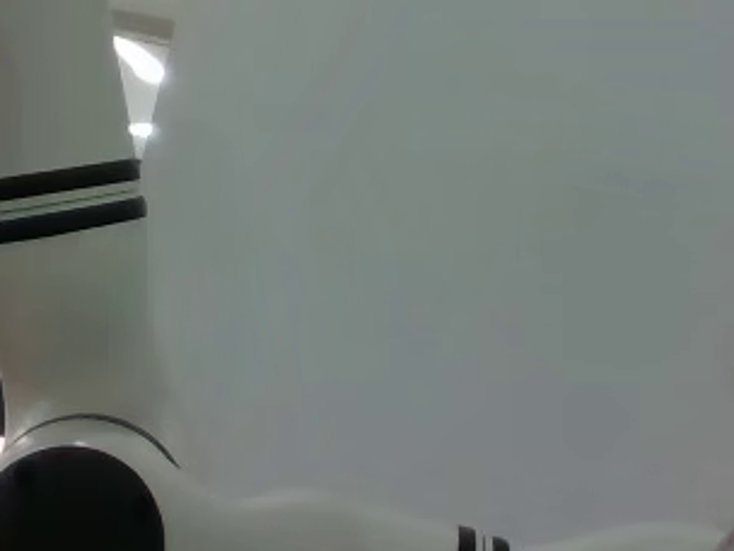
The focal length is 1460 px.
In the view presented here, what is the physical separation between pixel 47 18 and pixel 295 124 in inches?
12.88

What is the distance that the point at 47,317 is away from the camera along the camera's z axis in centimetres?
45.3

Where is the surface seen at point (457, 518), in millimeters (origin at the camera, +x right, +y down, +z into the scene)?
(44, 117, 712)

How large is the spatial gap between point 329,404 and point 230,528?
0.255 meters

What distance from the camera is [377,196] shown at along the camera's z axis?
0.732 meters

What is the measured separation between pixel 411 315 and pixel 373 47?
0.138 meters

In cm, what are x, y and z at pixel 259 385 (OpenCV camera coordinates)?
(-5.3, 5.4, 72.8)

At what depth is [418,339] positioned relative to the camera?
72.3cm

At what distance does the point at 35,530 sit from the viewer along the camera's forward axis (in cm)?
45.1

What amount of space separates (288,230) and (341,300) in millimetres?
45

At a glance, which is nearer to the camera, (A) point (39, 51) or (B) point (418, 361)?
(A) point (39, 51)

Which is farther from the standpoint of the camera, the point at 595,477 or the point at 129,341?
the point at 595,477

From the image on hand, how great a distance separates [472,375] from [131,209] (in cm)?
29.9

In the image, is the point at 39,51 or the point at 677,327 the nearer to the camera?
the point at 39,51

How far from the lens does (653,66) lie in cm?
72.4

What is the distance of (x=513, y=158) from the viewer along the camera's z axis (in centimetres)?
72.7

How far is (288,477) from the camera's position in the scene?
722 millimetres

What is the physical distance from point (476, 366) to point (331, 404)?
7.4 centimetres

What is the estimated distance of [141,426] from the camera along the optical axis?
480 millimetres

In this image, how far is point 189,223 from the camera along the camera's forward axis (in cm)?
73.9

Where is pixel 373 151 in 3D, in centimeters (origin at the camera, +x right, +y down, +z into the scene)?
(0.3, -6.3, 73.4)
